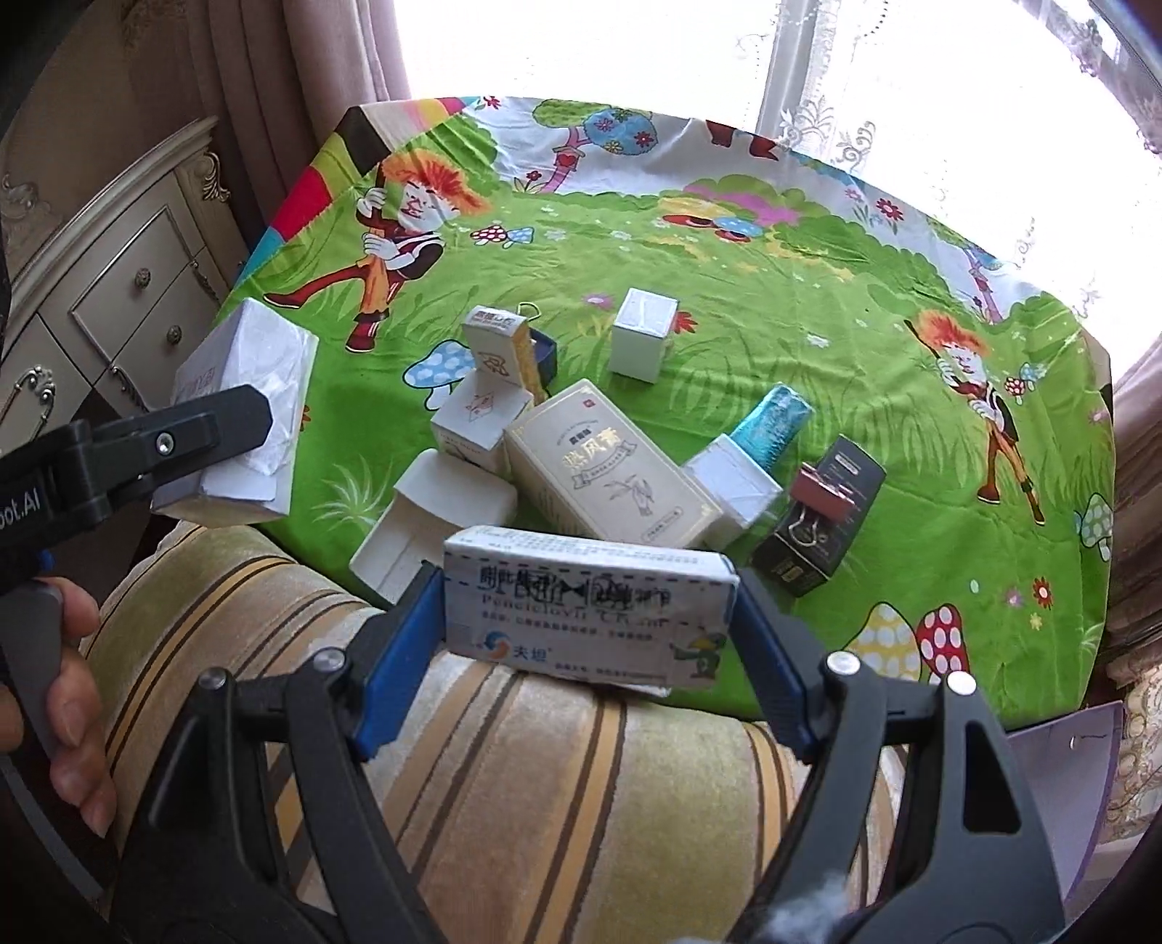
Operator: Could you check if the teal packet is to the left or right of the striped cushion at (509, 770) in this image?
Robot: right
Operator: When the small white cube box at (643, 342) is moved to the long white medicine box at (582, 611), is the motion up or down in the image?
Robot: down
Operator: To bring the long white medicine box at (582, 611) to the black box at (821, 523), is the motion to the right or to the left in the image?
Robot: right
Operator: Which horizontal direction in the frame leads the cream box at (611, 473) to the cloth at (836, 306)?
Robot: right
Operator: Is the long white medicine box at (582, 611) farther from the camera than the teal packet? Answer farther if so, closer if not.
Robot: closer
